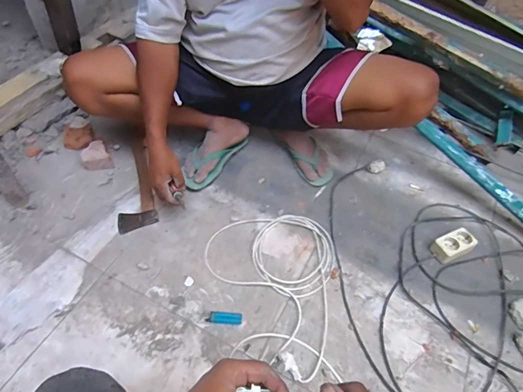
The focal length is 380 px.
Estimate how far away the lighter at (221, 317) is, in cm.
82.6
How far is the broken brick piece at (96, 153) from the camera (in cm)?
103.6
